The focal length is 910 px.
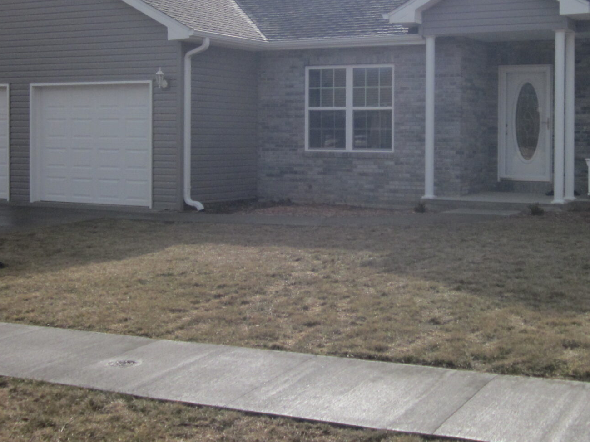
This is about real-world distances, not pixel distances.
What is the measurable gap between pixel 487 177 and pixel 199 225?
18.2ft

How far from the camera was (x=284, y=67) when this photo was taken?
17519mm

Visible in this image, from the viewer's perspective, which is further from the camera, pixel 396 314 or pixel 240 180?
pixel 240 180

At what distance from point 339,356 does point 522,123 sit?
1080 cm

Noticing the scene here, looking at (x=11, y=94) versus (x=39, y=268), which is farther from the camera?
(x=11, y=94)

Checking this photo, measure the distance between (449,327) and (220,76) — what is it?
34.6 ft

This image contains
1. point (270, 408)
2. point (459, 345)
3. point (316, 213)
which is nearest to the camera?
point (270, 408)

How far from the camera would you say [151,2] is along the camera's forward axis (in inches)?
637

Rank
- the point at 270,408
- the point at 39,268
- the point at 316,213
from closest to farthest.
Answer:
the point at 270,408, the point at 39,268, the point at 316,213

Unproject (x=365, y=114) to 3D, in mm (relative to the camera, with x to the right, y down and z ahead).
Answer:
(1308, -1961, 16668)

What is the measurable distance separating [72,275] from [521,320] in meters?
4.97

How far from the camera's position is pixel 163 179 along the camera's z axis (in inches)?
638

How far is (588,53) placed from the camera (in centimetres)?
1526

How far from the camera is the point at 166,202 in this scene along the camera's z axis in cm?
1620

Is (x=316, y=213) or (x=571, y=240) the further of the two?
(x=316, y=213)

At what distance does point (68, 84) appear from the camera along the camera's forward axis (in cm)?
1723

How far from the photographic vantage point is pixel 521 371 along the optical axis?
20.3ft

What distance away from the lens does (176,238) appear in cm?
1266

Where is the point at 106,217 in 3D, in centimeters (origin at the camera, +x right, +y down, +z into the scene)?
(-316, -7, 1547)

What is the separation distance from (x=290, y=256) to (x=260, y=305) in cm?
239

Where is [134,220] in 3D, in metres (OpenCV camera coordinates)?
(-2.60, -0.02, 14.96)

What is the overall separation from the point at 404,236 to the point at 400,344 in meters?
5.10

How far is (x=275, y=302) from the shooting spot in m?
8.40
